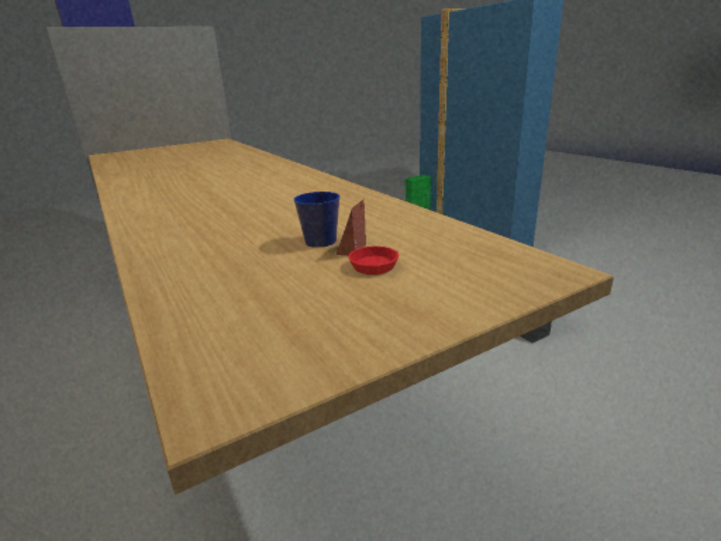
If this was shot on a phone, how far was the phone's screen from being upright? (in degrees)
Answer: Roughly 25 degrees
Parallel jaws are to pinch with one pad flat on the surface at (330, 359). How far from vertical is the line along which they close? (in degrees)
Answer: Roughly 0 degrees
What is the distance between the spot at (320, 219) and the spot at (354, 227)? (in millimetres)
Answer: Roughly 64 millimeters
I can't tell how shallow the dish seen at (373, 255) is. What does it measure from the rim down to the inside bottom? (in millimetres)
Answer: Roughly 13 millimeters
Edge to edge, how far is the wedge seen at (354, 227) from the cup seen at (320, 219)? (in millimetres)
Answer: Roughly 22 millimeters
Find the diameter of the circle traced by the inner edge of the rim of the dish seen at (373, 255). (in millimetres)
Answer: Roughly 67 millimeters
